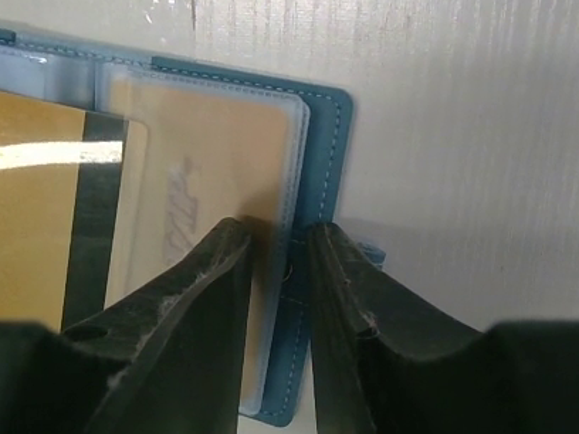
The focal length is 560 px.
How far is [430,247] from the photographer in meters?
0.153

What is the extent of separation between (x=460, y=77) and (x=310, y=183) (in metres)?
0.048

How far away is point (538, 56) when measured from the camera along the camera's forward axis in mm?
134

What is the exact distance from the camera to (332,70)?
0.146 meters

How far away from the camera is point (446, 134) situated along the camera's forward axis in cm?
14.4

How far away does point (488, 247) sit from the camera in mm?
150

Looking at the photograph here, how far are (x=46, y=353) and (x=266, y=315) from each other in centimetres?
13.1

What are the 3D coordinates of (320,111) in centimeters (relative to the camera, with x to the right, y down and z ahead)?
(0.8, -2.9, 14.9)

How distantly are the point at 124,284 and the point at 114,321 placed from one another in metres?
0.092

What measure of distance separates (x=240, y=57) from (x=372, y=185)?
0.050m

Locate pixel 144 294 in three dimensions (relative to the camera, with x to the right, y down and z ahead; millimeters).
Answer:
(-24, 13, 94)

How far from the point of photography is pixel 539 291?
15.0cm

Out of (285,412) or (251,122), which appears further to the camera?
(285,412)

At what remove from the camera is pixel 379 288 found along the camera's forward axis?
9.6 cm

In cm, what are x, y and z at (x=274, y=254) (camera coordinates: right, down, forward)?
(-0.4, 1.0, 15.7)

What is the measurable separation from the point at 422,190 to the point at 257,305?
0.056 meters

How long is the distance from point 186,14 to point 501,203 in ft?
0.326

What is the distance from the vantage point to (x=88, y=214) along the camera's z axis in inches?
6.47

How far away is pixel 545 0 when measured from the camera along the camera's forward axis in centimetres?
13.1

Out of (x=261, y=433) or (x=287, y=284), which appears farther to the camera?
(x=261, y=433)

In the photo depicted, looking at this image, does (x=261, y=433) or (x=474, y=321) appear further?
(x=261, y=433)
